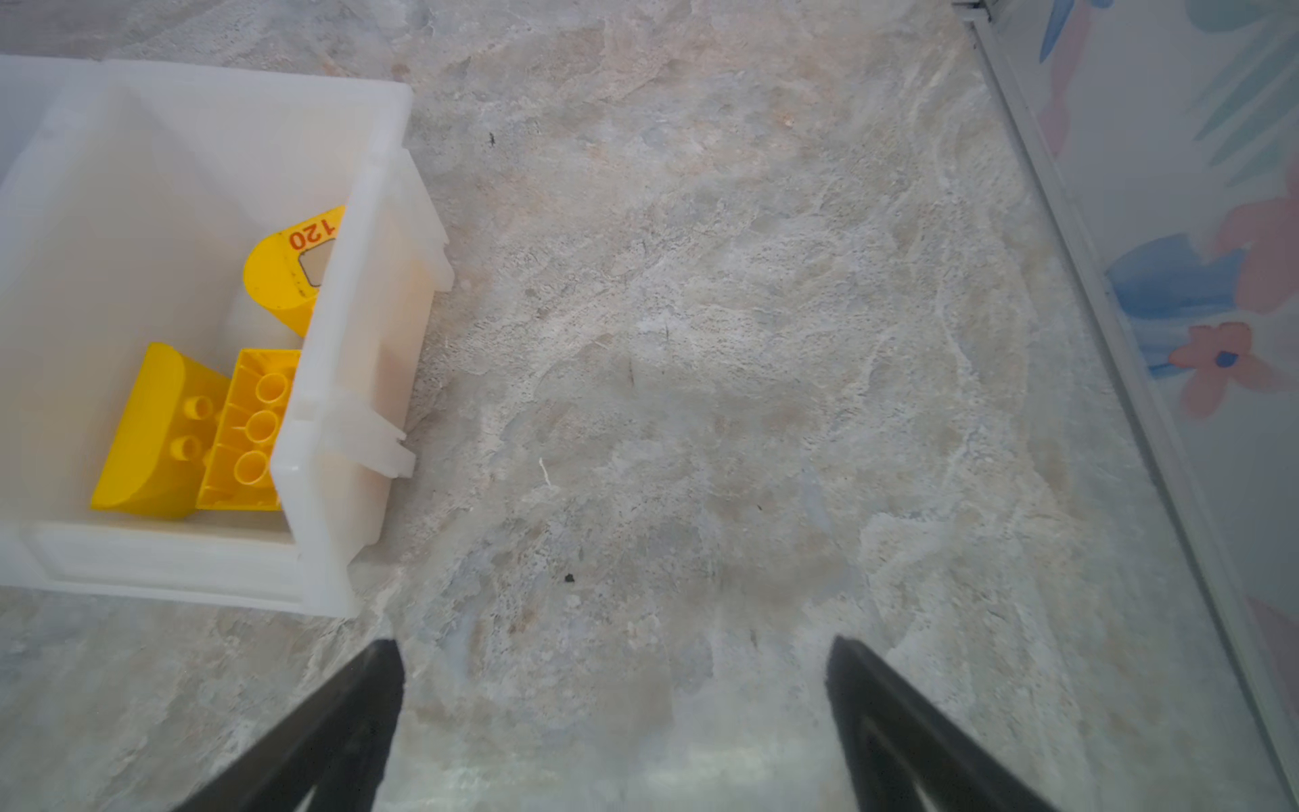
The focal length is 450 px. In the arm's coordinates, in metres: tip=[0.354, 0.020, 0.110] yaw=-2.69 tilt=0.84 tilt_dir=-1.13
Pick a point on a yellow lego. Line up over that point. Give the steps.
Yellow lego: at (151, 478)
Going straight down, the gripper lands at: (609, 631)
Gap right in the image ≈ -0.174 m
Gap up in the image ≈ 0.052 m
Image right, in the arm's axes = (cos(yaw), sin(yaw)) = (cos(-2.69), sin(-2.69)) = (-0.900, -0.436)
Image up, in the arm's axes = (-sin(yaw), cos(yaw)) = (0.436, -0.900)
Move = gap right · image right + gap up · image up = -0.174 · (-0.900, -0.436) + 0.052 · (0.436, -0.900) = (0.179, 0.029) m
New position = tip + move = (0.354, 0.020) + (0.179, 0.029) = (0.533, 0.049) m
Distance to move = √(0.179² + 0.029²) = 0.181 m
Lined up to begin with (within 0.02 m)? 0.181 ≥ 0.02, so no
